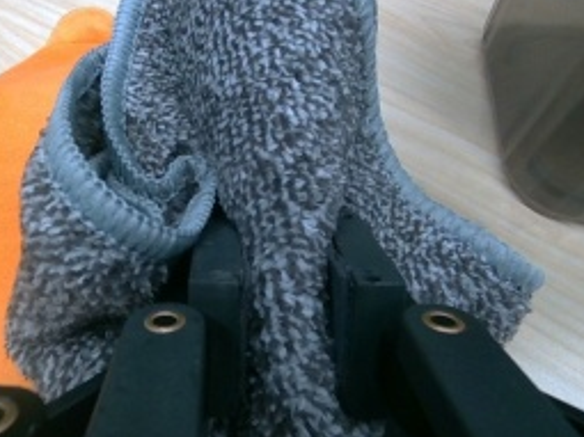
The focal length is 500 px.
Operator: What's the range from the camera to the grey cloth at (250, 108) (inches)? Just the number.
Robot: 3.4
Operator: What's the range from the camera to the point at (566, 42) (inches)? Just the number.
Robot: 7.1
Operator: What's the range from the camera to the point at (346, 209) (inches)? Just the number.
Robot: 3.9
